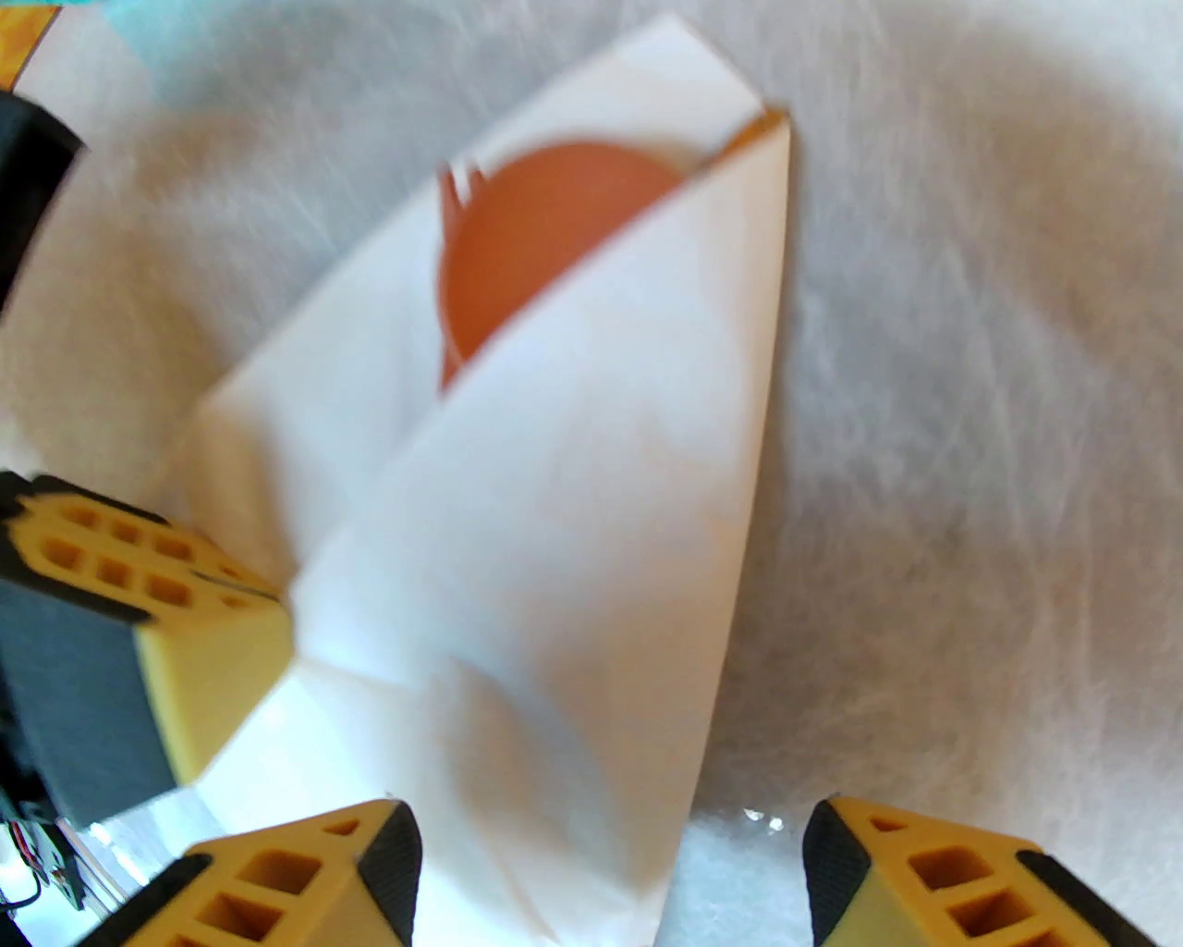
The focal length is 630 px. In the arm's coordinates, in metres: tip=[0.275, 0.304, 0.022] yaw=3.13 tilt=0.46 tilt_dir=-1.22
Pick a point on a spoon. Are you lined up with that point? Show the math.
Spoon: at (545, 242)
Where the gripper would land: (617, 811)
Gap right in the image ≈ -0.011 m
Gap up in the image ≈ 0.093 m
Image right, in the arm's axes = (cos(yaw), sin(yaw)) = (cos(3.13), sin(3.13)) = (-1.000, 0.012)
Image up, in the arm's axes = (-sin(yaw), cos(yaw)) = (-0.012, -1.000)
Move = gap right * image right + gap up * image up = -0.011 * (-1.000, 0.012) + 0.093 * (-0.012, -1.000) = (0.010, -0.093) m
New position = tip + move = (0.275, 0.304) + (0.010, -0.093) = (0.285, 0.211) m
Distance to move = sqrt(0.010^2 + (-0.093)^2) = 0.094 m
Lined up (within 0.02 m)? 0.094 >= 0.02, so no
